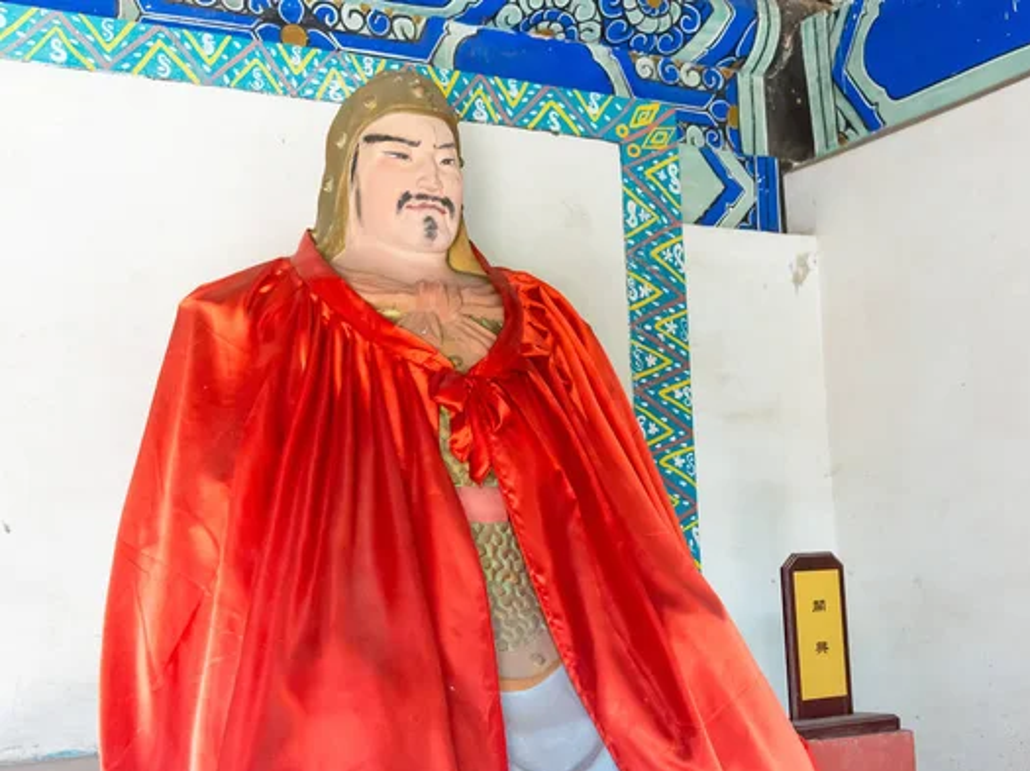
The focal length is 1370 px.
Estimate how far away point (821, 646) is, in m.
2.242
